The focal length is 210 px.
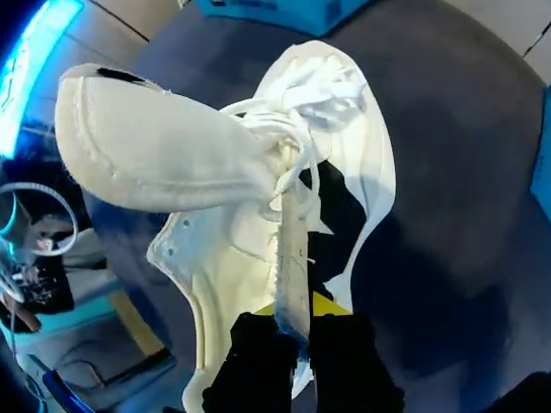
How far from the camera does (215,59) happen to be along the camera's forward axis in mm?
329

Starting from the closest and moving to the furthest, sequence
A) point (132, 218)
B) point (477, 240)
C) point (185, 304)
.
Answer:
1. point (477, 240)
2. point (185, 304)
3. point (132, 218)

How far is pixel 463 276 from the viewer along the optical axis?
7.05 inches

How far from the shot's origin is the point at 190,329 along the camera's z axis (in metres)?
0.310

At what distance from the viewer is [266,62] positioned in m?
0.289

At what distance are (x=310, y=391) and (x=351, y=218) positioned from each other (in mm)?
275

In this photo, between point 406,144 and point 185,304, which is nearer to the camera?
point 406,144

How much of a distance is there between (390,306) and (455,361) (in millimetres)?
168

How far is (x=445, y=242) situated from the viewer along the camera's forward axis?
7.61 inches

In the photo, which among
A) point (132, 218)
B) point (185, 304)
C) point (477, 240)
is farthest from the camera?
point (132, 218)

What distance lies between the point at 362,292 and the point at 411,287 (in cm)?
6.3

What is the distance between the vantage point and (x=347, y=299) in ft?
0.750

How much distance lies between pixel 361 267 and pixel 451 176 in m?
0.163

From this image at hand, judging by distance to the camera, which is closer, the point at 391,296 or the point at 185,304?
the point at 391,296

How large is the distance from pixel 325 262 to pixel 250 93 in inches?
10.41

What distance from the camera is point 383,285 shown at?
217 mm

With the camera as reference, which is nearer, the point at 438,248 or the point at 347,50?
the point at 438,248

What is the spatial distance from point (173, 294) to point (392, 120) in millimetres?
430

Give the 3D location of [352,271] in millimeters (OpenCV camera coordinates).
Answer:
(90, 77, 231)

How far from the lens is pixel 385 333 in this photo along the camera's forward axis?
0.688 feet

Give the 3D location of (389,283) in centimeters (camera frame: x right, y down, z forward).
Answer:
(13.3, 9.2, 21.5)

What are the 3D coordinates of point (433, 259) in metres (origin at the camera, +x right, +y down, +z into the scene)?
(0.186, 0.063, 0.198)

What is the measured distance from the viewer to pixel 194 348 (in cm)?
30.7
